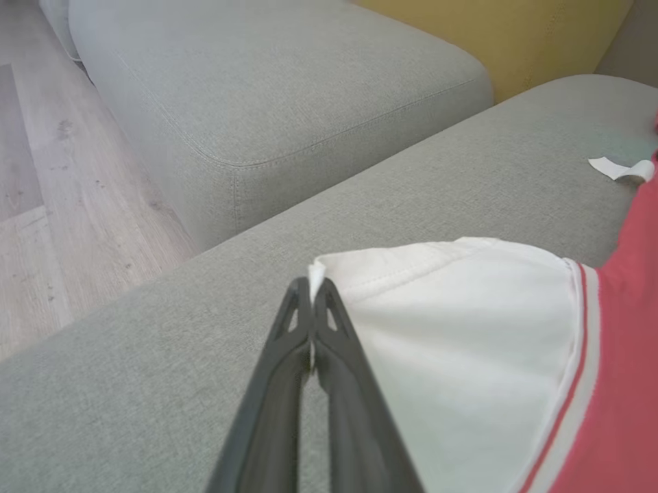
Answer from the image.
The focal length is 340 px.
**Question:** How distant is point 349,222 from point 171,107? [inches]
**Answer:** Best guess: 14.1 inches.

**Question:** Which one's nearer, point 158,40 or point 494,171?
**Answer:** Point 494,171 is in front.

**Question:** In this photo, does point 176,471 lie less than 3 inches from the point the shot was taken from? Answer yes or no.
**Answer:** no

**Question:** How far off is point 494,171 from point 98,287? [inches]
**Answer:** Just about 29.1 inches.

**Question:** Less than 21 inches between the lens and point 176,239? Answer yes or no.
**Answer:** no

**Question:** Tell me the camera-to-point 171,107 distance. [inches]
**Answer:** Its depth is about 18.7 inches.

